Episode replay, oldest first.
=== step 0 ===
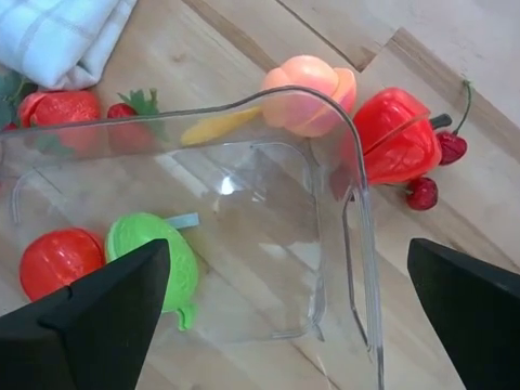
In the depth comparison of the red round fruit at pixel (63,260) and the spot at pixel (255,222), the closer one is the red round fruit at pixel (63,260).
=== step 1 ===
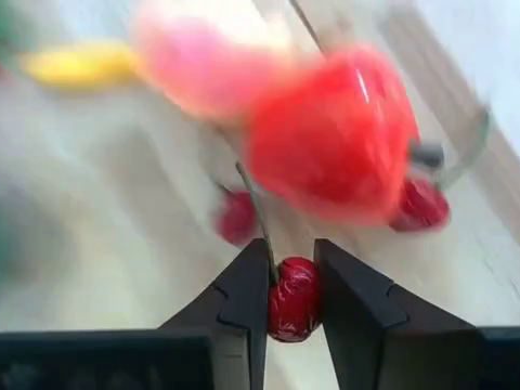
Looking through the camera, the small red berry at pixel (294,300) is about 0.088 metres away.
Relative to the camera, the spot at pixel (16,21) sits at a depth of 0.176 metres.
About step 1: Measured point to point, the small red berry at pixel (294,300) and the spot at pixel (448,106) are 0.114 metres apart.
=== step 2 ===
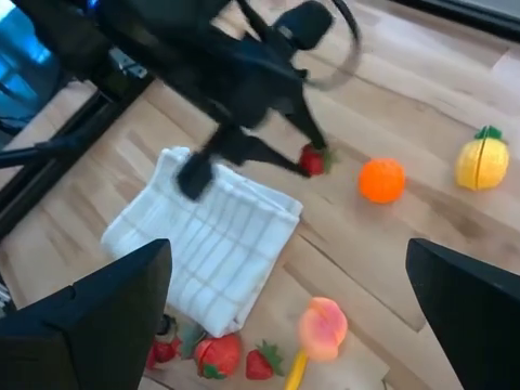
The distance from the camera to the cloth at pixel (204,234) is 0.452 metres.
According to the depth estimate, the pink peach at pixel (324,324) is 0.349 metres from the camera.
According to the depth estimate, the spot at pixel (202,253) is 0.438 metres from the camera.
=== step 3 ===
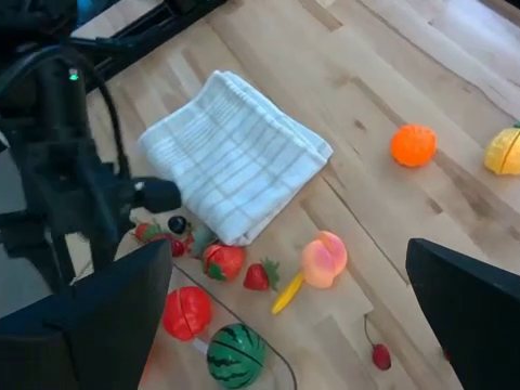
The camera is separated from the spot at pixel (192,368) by 0.412 metres.
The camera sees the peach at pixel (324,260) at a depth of 0.380 metres.
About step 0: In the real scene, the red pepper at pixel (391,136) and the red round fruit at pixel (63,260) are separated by 0.214 metres, point to point.
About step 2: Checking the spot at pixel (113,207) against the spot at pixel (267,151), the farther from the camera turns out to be the spot at pixel (113,207).
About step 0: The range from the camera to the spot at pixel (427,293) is 0.097 metres.
